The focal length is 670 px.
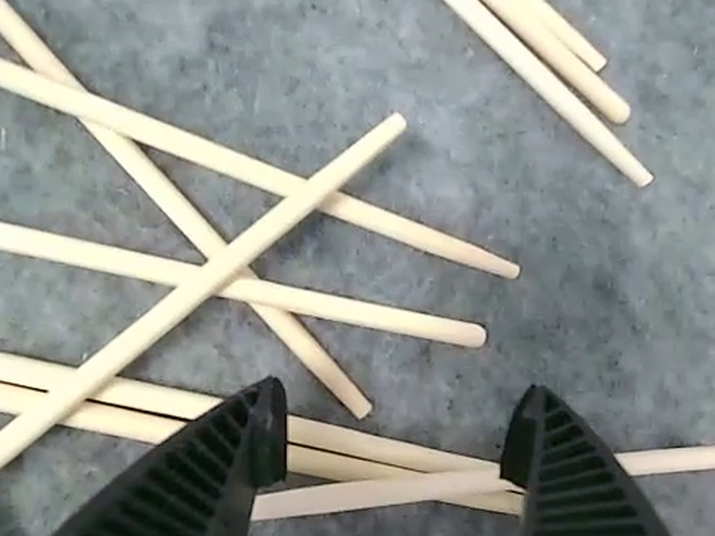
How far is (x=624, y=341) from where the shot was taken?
0.565 feet

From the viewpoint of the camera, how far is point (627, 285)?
0.17 m

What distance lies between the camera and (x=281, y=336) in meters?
0.15

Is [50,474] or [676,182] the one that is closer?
[50,474]

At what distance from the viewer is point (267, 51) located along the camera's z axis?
16.5cm

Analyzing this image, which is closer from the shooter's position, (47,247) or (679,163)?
(47,247)

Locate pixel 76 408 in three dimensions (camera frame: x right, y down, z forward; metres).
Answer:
(-0.058, 0.029, 0.138)

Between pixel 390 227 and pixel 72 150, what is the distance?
0.07m

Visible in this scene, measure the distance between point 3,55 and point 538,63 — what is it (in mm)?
128

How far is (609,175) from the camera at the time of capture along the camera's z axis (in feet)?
0.59

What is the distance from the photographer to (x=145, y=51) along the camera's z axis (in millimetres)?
158

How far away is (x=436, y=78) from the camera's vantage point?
0.569ft

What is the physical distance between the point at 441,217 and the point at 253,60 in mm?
59

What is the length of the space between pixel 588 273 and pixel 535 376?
3.1 centimetres

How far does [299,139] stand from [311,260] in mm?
30

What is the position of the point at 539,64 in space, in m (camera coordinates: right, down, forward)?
(0.047, -0.052, 0.177)

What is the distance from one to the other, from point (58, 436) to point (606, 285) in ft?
0.44

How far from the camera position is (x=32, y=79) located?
0.15 meters

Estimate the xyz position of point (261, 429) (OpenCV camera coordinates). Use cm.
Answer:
(-1.7, 2.9, 11.8)

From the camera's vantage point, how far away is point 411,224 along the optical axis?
162 mm

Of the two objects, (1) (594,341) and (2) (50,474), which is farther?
(1) (594,341)
